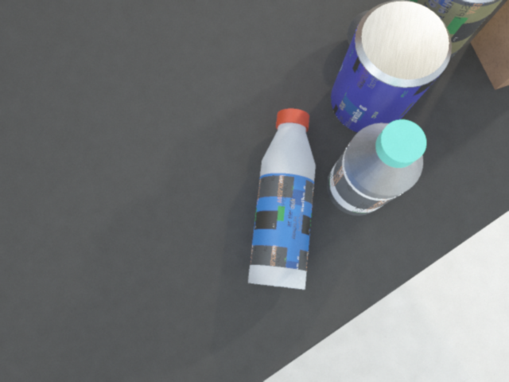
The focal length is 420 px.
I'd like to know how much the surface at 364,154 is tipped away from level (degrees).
59
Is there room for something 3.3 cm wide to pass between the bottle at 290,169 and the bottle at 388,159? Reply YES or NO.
NO
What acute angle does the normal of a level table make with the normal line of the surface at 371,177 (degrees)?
59
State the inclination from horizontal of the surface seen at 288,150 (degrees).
22
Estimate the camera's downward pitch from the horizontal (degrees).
77
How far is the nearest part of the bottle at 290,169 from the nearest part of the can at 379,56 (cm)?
3.1
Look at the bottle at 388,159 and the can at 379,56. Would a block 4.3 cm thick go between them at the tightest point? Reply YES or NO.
NO
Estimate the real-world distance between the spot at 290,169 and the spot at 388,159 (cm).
9.8
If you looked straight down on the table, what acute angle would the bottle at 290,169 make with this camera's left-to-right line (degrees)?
84
